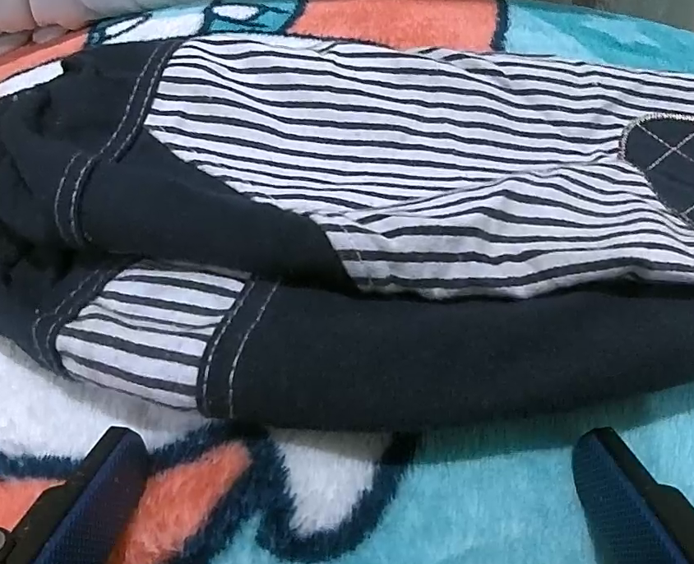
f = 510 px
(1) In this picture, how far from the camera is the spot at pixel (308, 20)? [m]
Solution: 0.270 m
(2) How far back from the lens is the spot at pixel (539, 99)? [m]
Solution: 0.171 m
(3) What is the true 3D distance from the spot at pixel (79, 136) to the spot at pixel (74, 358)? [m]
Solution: 0.072 m
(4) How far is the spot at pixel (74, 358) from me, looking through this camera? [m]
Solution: 0.101 m
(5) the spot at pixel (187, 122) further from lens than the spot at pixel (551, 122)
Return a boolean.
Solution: false
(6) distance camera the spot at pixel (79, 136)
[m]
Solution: 0.134 m
